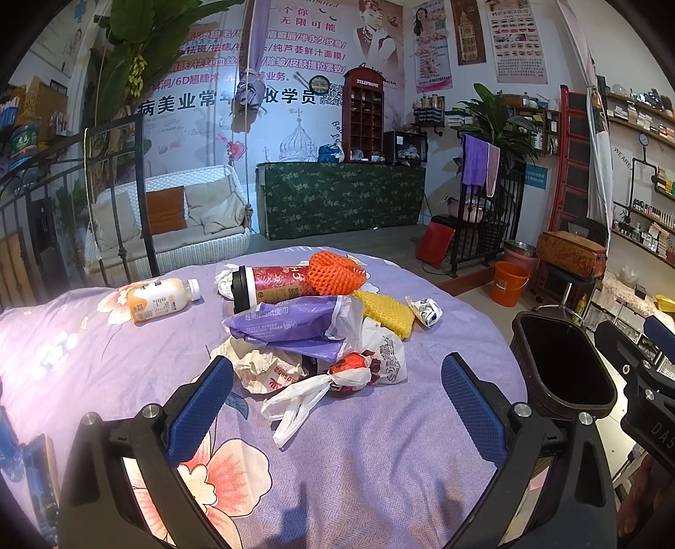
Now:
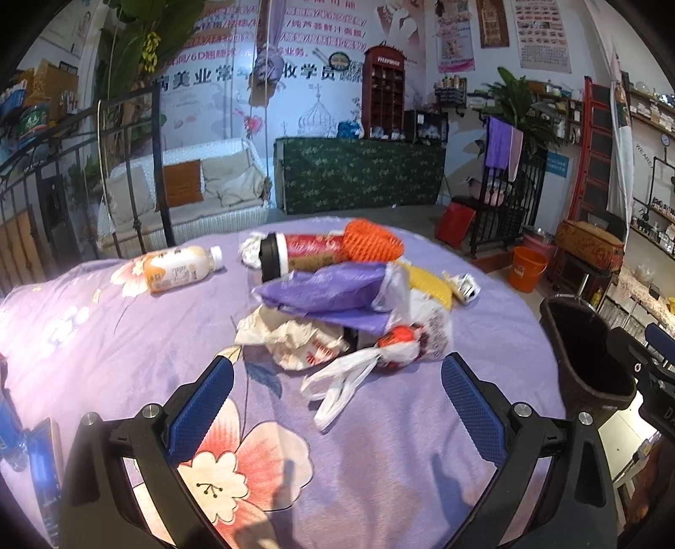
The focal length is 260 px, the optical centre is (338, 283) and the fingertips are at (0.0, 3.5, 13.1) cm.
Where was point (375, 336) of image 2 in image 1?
[329, 363]
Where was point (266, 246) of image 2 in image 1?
[237, 279]
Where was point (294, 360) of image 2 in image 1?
[259, 385]
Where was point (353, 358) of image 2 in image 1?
[306, 383]
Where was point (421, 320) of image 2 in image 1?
[372, 348]
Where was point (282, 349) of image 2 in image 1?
[249, 375]
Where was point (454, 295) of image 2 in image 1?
[416, 319]
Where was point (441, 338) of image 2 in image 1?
[393, 363]
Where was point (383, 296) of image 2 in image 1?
[334, 327]
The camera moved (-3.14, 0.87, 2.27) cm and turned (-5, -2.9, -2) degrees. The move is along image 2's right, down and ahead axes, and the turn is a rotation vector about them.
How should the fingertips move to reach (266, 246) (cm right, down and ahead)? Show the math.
In image 1: (237, 279)
Lens distortion: too large to triangulate
Estimated depth ≈ 33.6 cm
Right of the camera ≈ -9.6 cm
Down from the camera ≈ -5.0 cm
Offset = (right, down, depth) - fingertips = (-9.6, -5.0, 33.6) - (0.0, 3.5, 13.1) = (-9.6, -8.5, 20.5) cm
Between the fingers? no
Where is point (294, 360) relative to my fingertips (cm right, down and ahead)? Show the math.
In image 1: (259, 385)
Lens distortion: too large to triangulate
Estimated depth ≈ 23.5 cm
Right of the camera ≈ -4.2 cm
Down from the camera ≈ 7.3 cm
Offset = (right, down, depth) - fingertips = (-4.2, 7.3, 23.5) - (0.0, 3.5, 13.1) = (-4.2, 3.8, 10.4) cm
Between the fingers? no
